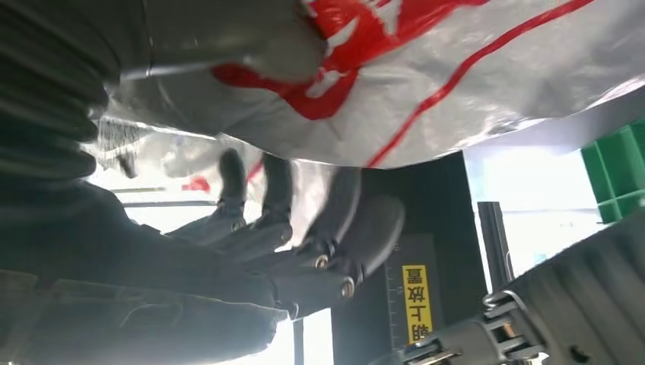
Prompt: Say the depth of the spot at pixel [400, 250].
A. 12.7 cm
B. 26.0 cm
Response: B

